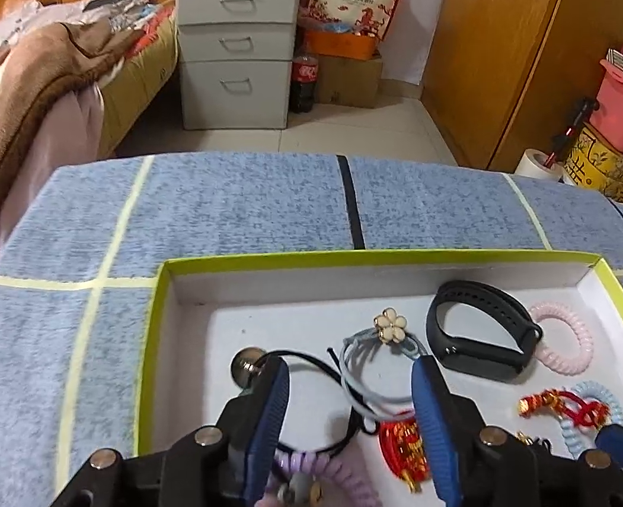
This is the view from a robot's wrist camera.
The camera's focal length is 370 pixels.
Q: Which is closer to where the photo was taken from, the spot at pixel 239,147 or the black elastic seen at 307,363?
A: black elastic seen at 307,363
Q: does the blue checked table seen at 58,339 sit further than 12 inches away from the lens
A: No.
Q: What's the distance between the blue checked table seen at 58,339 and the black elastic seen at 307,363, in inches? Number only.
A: 5.4
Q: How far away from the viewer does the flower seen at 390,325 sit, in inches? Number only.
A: 6.7
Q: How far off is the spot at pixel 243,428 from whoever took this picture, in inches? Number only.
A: 3.1
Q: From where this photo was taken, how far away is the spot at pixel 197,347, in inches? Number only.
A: 6.6
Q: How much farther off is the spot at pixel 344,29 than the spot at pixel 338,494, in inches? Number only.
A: 43.8
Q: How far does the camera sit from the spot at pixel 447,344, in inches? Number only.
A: 6.4
